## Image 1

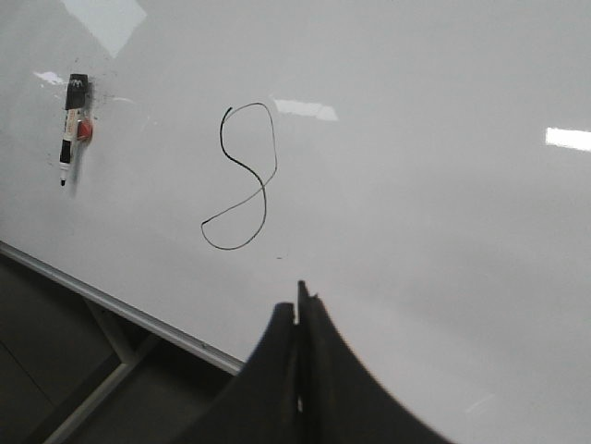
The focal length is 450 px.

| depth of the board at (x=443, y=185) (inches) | 14 |
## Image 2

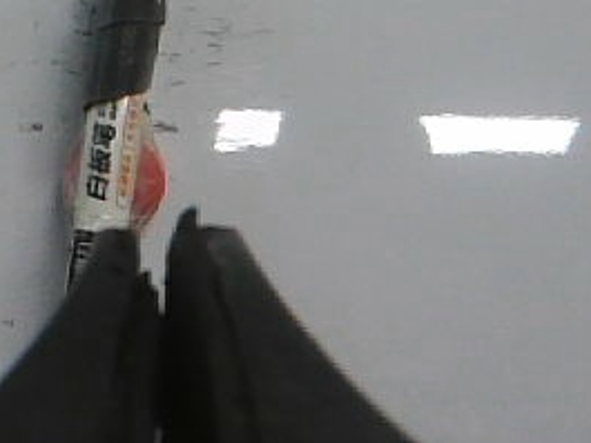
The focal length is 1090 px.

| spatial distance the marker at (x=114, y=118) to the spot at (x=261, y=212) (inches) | 2 |
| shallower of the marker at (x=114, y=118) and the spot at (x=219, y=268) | spot at (x=219, y=268) |
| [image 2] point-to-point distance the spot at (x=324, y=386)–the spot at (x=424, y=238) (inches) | 10 |
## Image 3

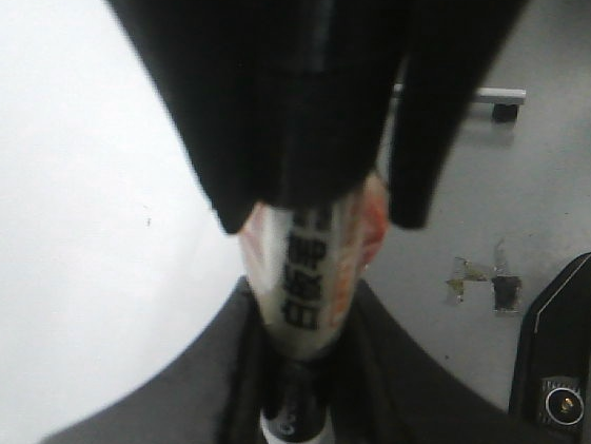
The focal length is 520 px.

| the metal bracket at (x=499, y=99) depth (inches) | 46 |
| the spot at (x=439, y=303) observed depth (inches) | 40 |
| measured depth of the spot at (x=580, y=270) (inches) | 36 |
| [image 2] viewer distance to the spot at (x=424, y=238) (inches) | 13 |
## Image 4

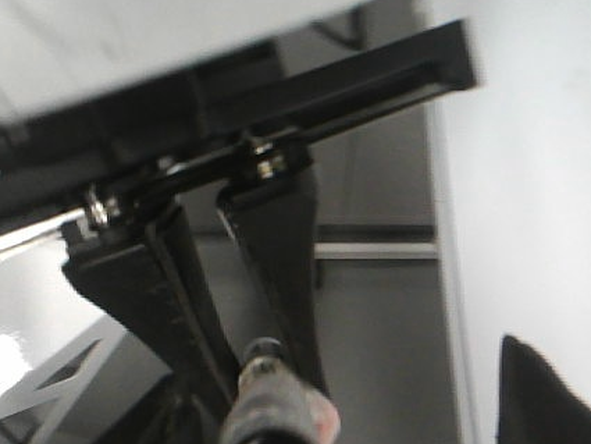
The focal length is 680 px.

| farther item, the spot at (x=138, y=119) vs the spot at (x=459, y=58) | spot at (x=459, y=58) |
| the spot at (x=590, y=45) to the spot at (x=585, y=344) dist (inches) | 9 |
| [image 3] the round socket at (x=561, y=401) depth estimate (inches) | 29 |
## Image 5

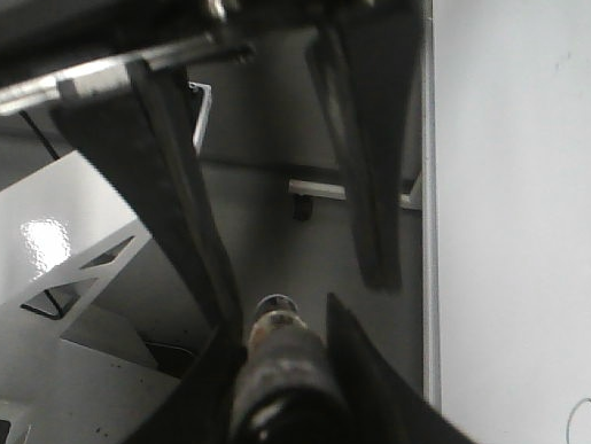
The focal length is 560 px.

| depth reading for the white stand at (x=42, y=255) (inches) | 19 |
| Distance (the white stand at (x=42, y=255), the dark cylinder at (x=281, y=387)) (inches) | 17 |
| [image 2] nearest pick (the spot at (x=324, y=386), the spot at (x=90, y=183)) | spot at (x=324, y=386) |
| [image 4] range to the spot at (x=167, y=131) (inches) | 6 |
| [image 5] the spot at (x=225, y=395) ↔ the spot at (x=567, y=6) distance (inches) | 22 |
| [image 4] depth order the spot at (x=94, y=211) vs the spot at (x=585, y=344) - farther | spot at (x=585, y=344) |
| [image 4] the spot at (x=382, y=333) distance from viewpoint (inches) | 49 |
